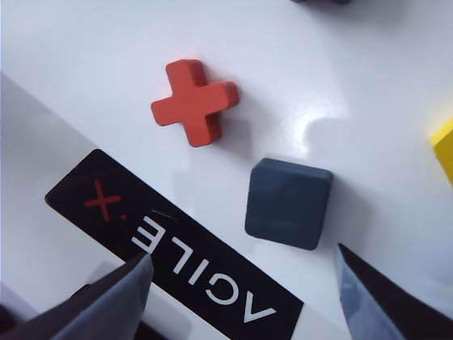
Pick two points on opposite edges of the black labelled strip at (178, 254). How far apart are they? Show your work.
Physical span ≈ 17.6 cm
Edge pixels: (68, 173), (291, 338)
Apparent span = sqrt((291 - 68)^2 + (338 - 173)^2) = 277 px
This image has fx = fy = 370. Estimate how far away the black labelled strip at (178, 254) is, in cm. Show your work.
Depth = focal length * physical span / apparent span = 370 * 17.6 / 277 = 23.5 cm
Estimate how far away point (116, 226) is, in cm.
23.9
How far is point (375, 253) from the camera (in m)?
0.16
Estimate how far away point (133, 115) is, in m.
0.16
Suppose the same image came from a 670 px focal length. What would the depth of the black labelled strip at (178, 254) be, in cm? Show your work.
Depth = focal length * physical span / apparent span = 670 * 17.6 / 277 = 42.6 cm
